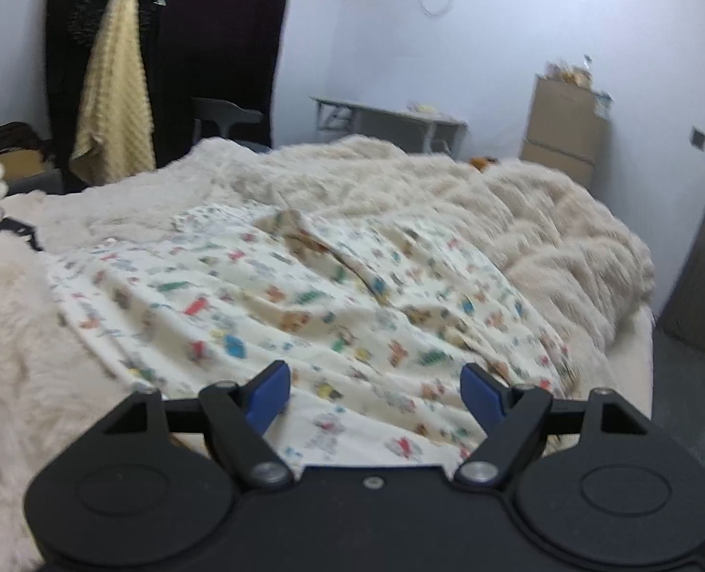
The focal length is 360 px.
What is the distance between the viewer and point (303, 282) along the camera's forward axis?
11.35 inches

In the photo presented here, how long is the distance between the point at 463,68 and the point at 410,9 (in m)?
0.664

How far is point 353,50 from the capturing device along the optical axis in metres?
2.403

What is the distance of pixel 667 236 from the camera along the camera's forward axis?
1.374 meters

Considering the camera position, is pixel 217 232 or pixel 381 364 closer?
pixel 381 364

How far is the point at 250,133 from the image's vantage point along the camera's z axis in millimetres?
2115

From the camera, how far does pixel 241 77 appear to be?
185.9 centimetres

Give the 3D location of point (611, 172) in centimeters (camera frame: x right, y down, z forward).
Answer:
(140.1, -62.7, 151.5)

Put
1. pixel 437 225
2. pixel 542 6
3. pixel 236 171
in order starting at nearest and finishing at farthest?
1. pixel 437 225
2. pixel 236 171
3. pixel 542 6

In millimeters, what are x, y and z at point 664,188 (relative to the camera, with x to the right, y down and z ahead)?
(1649, -526, 1314)

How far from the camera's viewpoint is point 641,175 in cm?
139.6

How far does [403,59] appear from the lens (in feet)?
7.118

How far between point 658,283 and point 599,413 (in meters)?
2.173

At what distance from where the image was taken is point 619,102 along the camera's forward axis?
1343 mm

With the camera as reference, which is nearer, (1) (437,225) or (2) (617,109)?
(1) (437,225)

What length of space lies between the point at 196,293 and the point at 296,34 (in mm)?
2716

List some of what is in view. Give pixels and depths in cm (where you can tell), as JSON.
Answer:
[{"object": "yellow towel", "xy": [116, 100], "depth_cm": 110.1}, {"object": "brown cabinet", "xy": [563, 124], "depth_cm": 132.6}, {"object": "grey desk", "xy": [391, 119]}, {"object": "beige blanket", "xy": [531, 221], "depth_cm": 64.1}]

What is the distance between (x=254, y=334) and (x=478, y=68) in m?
2.304
